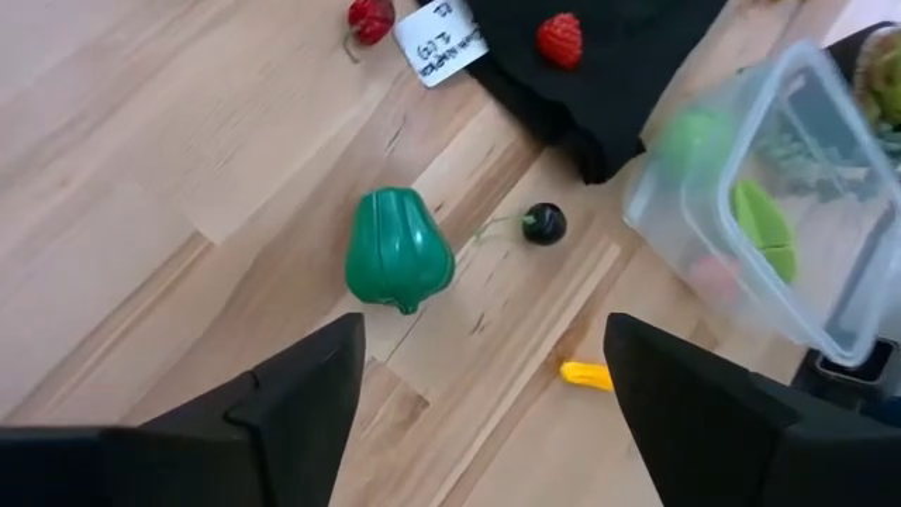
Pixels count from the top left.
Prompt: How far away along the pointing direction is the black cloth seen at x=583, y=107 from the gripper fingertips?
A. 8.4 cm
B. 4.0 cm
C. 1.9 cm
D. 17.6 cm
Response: D

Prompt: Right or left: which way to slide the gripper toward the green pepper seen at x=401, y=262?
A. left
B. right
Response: A

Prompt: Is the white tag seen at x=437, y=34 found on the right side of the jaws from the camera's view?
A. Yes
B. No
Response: B

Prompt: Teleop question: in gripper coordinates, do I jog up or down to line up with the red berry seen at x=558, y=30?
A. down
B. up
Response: B

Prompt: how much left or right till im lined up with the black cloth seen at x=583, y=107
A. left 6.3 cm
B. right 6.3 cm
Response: B

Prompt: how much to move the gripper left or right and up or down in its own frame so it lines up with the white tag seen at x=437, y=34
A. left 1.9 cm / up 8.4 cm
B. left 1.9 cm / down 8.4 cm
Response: A

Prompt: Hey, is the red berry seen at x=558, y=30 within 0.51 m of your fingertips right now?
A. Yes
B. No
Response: A

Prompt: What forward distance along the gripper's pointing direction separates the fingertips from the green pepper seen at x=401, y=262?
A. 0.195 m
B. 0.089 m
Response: B

